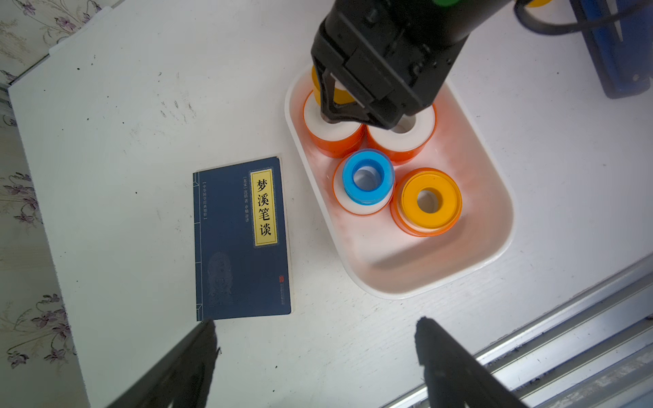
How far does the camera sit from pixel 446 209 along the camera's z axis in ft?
0.753

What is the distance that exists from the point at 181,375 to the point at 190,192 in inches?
11.81

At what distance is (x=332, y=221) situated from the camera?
226mm

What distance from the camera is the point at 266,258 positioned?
11.15 inches

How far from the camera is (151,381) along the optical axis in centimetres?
6.4

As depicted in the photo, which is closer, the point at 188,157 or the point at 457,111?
the point at 457,111

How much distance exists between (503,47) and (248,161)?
351 mm

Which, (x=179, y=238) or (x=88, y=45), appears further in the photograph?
(x=88, y=45)

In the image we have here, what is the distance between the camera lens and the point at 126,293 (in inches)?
12.61

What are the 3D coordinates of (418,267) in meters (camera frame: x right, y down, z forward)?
(0.106, 0.069, 0.256)

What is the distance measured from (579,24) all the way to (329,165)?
0.329m

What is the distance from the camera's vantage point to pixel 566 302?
0.775 feet

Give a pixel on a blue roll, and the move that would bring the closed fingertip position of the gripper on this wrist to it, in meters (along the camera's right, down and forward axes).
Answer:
[368, 177], offset (0.051, -0.075, 0.162)

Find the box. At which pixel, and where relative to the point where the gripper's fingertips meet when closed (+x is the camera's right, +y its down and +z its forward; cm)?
(407, 257), offset (9.8, 1.0, 17.0)

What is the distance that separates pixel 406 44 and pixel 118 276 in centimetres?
43.3

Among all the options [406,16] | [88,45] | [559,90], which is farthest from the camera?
[88,45]

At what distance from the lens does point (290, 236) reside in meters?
0.294

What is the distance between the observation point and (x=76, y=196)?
361 mm

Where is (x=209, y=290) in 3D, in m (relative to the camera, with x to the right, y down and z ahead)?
(-0.144, 0.107, 0.291)
